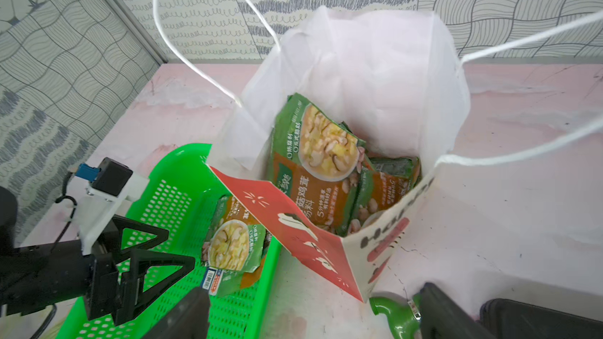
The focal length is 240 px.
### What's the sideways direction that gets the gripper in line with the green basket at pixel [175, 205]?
left

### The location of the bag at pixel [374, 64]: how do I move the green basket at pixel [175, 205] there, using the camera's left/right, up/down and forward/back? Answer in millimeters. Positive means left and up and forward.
-317, 176, -176

